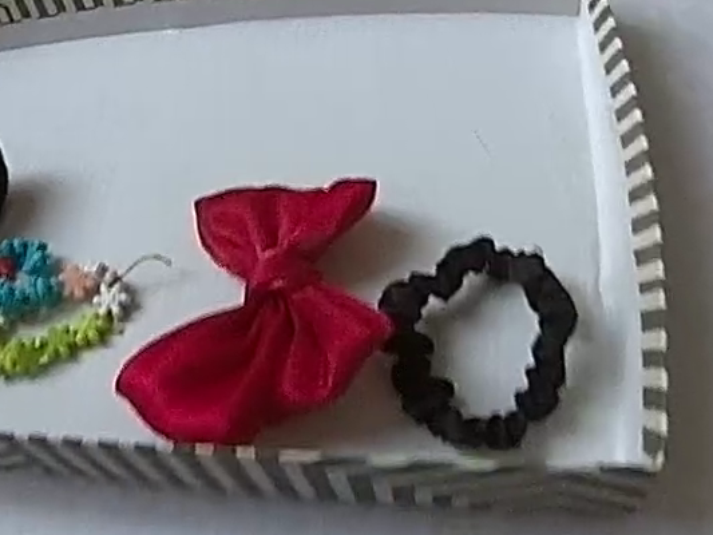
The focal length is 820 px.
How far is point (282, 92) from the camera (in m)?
0.324
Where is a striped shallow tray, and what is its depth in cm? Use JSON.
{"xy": [426, 480], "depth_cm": 20.4}
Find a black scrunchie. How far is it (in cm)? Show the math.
Position in the image: (426, 395)
Opposite edges: (400, 398), (570, 296)
Apparent size = √((570 − 400)² + (398 − 296)²) = 198 px
True size ≈ 5.8 cm
Distance = focal length × true size / apparent size = 820 × 5.8 / 198 = 24.0 cm
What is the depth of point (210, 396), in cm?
23.5
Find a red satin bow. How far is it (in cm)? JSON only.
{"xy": [233, 371], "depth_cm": 24.0}
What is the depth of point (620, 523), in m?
0.210
